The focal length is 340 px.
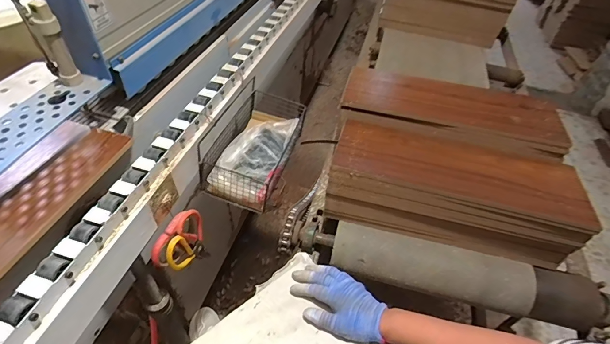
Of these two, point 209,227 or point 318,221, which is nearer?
point 318,221

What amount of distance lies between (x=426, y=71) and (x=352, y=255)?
1.05 metres

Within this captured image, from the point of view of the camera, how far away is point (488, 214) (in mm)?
622

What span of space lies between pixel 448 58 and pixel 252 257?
117.7 cm

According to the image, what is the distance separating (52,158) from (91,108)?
0.391 ft

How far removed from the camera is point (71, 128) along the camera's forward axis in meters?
0.53

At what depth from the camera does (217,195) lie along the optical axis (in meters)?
0.67

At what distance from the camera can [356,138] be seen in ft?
2.34

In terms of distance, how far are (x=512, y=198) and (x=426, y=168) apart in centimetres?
15.7

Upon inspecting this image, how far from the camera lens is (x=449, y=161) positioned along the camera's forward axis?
67.9cm

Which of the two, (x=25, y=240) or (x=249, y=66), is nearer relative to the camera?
(x=25, y=240)

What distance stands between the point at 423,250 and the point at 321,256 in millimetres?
220

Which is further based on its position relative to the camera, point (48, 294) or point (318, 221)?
point (318, 221)

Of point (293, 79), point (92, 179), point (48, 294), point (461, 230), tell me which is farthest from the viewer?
point (293, 79)

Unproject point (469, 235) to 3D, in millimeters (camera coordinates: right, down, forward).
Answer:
(323, 124, 673)

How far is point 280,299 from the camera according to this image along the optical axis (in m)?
0.56

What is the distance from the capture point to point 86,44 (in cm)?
49.1

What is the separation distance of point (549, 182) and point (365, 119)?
14.72 inches

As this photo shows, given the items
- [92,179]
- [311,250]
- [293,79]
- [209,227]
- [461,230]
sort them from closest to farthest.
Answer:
[92,179]
[461,230]
[311,250]
[209,227]
[293,79]

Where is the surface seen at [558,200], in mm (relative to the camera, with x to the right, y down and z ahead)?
(466, 52, 627)

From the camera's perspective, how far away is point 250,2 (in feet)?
3.24

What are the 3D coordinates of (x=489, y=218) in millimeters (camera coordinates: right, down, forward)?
(341, 86, 630)

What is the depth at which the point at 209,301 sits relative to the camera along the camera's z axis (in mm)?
1277
